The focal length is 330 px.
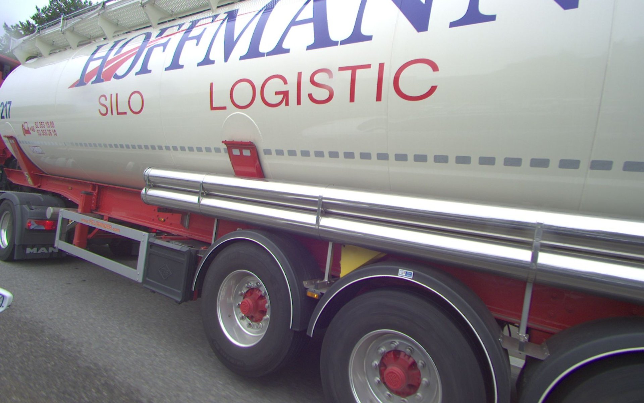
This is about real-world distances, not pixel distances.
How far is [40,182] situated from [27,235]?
187 centimetres

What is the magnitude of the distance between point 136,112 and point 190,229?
137cm

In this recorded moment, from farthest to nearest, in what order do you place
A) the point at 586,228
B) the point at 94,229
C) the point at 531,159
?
the point at 94,229, the point at 531,159, the point at 586,228

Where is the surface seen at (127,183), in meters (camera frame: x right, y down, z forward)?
(-2.75, -0.37, 4.64)

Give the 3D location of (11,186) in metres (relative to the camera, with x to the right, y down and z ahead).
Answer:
(-6.65, -0.50, 7.06)

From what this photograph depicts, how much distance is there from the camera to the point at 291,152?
8.65 feet

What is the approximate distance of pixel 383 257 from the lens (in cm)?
252

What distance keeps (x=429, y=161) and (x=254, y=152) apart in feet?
4.78

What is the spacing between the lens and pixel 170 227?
4037mm

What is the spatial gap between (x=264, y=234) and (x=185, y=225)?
1.19m

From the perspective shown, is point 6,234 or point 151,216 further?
point 6,234

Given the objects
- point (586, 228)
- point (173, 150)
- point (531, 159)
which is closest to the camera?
point (586, 228)

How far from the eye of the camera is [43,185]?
6025mm

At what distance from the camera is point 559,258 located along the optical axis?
3227mm

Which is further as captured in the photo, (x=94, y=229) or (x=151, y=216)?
(x=151, y=216)

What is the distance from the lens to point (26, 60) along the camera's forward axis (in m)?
7.20

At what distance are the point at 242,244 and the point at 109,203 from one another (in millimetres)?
2710

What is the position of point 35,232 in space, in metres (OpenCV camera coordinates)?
(-4.26, 0.32, 4.89)

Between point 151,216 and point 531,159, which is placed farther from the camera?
point 151,216

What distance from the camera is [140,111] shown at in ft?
11.8

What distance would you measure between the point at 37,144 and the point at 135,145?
293cm

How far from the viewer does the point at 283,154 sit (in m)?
2.73

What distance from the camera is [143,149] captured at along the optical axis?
149 inches
